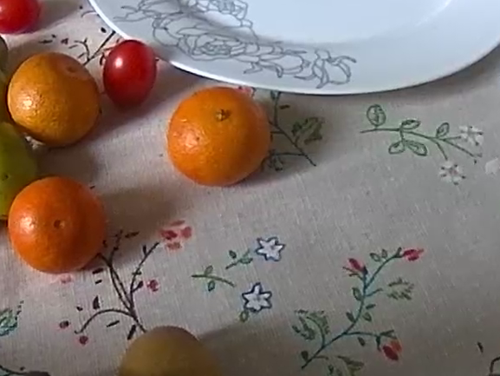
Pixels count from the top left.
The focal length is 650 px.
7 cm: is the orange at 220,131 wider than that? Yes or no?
No
